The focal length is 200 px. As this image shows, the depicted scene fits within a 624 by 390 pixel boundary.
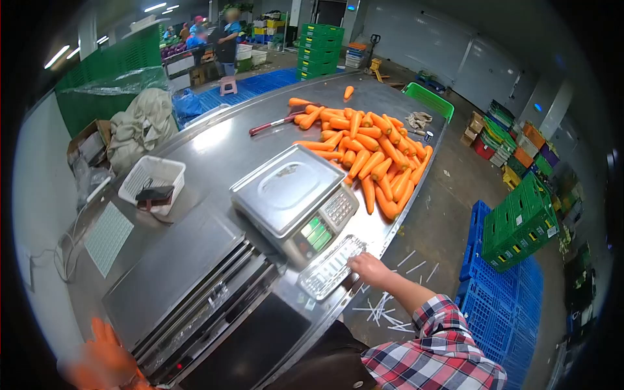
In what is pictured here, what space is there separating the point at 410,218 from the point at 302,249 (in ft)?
5.002

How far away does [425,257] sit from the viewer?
1.481 meters

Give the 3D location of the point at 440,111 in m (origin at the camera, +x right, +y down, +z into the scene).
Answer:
(1.290, -0.899, 1.620)

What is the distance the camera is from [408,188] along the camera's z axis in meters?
0.794

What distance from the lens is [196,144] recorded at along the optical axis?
878 mm

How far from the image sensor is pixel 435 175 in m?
2.168

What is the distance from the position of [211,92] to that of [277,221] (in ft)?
9.588

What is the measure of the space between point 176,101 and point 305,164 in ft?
6.346

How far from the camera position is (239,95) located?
7.916ft

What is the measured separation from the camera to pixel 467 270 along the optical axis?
133.3 cm

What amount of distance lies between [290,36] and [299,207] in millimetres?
6165

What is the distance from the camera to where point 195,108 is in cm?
202.3

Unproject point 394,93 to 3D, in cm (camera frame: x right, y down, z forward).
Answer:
(77.5, -102.1, 163.7)

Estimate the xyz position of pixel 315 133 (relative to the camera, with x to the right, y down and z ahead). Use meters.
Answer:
(0.001, -0.355, 1.044)

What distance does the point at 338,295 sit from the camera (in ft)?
1.797

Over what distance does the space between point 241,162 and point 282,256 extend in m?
0.476

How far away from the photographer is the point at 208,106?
212.5cm

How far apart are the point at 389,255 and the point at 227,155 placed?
4.452 feet
